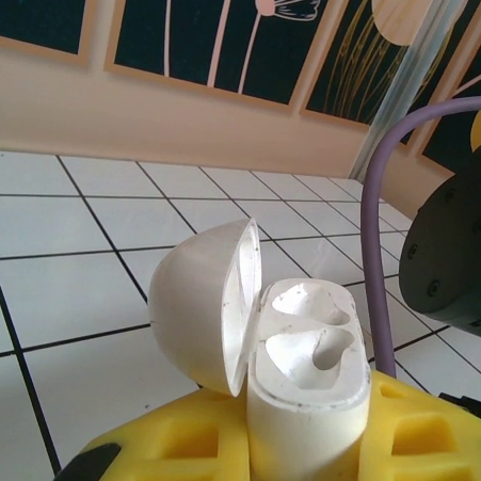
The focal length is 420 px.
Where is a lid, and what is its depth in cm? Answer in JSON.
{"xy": [205, 287], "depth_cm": 6.6}
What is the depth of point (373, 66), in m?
0.819
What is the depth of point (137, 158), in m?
0.623
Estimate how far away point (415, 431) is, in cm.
7.0
